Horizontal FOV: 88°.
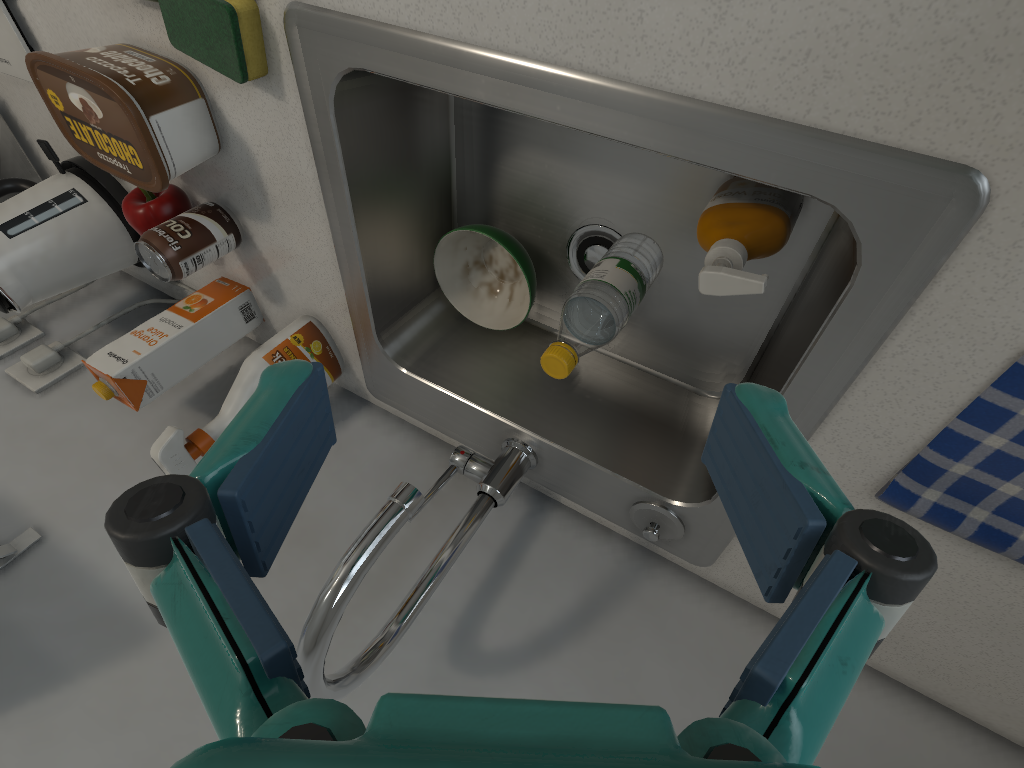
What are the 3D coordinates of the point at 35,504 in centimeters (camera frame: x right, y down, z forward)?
(-62.6, 15.8, 70.3)

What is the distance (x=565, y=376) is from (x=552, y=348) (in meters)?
0.03

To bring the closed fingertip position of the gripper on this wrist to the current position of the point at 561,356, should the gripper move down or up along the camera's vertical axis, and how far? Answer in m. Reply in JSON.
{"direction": "up", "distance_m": 0.032}

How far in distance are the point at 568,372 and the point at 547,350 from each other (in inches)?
1.12

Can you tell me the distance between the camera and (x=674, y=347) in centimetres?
68.6

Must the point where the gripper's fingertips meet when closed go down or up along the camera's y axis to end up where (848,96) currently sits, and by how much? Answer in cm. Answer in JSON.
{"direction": "up", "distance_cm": 16.8}

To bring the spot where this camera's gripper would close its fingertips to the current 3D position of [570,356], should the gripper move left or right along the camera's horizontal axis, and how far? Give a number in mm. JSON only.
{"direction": "right", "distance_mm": 52}

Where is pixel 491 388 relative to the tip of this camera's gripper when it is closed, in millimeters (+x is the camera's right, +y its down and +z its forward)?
(-30, -1, 576)

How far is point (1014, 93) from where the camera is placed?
0.872 ft

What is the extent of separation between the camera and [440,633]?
2.031 feet

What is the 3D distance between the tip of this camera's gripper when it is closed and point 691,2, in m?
0.30

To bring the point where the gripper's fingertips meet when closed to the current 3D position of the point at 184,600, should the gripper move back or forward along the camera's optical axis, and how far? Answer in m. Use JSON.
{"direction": "back", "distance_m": 0.054}

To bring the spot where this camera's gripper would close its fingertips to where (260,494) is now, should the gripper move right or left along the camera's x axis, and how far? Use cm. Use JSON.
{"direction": "left", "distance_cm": 5.0}

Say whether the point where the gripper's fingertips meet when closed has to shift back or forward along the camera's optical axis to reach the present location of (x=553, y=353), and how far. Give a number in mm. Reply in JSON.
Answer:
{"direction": "forward", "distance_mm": 354}

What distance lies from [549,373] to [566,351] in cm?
2.9

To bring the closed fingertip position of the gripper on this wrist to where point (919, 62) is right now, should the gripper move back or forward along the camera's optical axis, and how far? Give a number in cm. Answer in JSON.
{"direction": "forward", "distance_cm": 14.0}

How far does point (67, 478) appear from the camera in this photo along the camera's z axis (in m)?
0.73

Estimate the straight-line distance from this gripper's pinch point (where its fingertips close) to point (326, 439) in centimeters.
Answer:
4.9

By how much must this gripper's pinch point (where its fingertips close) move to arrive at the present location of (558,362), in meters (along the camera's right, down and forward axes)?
(0.040, -0.026, 0.356)

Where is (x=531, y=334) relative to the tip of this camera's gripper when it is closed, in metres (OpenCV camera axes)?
(0.026, -0.078, 0.639)
